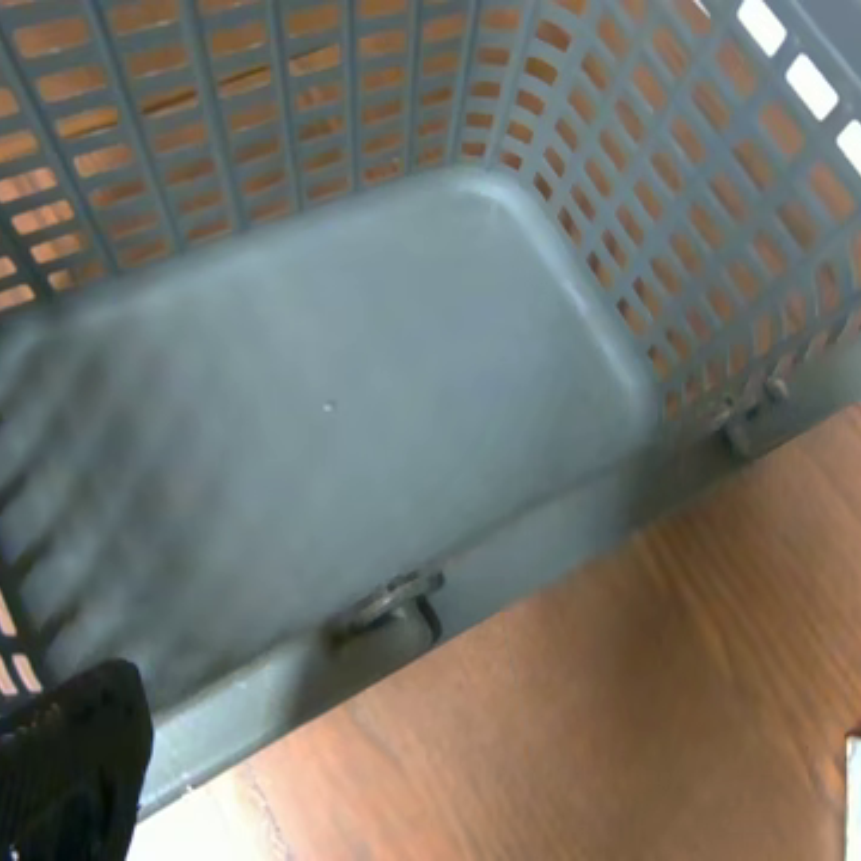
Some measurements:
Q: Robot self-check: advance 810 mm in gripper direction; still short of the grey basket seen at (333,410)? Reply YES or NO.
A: NO.
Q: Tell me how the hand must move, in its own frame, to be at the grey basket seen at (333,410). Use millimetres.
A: 99 left, then 113 down, then 336 forward
